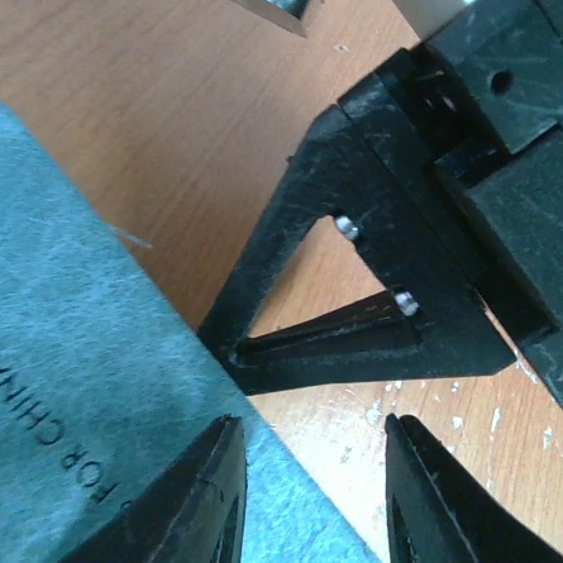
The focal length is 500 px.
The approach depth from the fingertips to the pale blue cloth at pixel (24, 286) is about 0.009 m.
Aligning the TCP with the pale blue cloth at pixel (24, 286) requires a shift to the left.
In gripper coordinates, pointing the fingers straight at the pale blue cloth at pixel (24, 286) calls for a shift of 0.054 m to the left and 0.030 m up.
